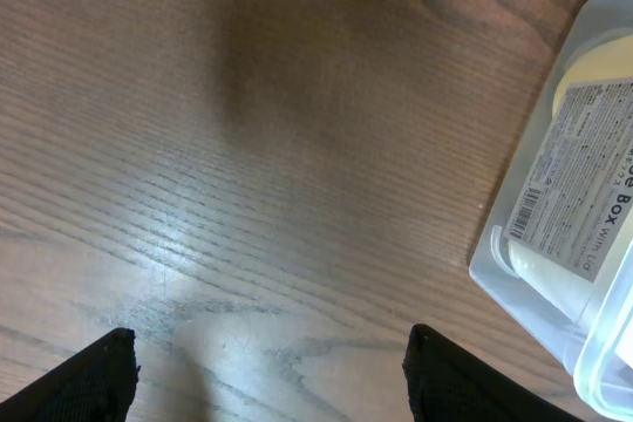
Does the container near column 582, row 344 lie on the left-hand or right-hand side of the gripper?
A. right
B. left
A
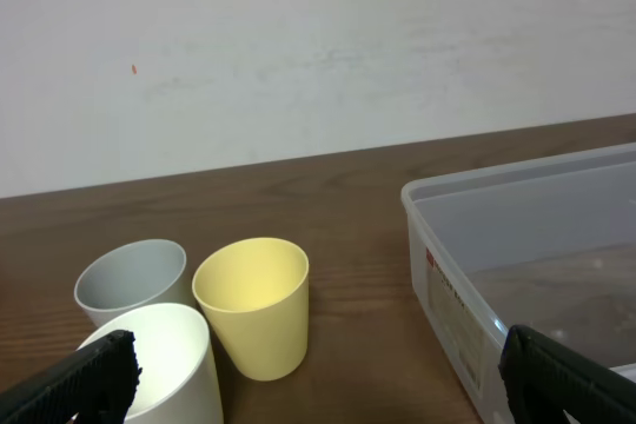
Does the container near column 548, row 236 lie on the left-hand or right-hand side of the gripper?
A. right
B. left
A
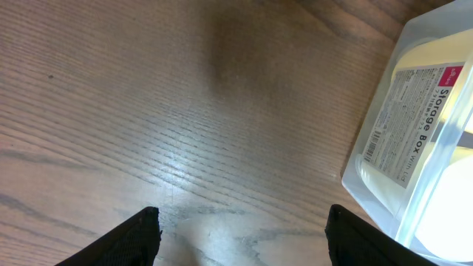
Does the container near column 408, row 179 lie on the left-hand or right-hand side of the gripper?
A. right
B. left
A
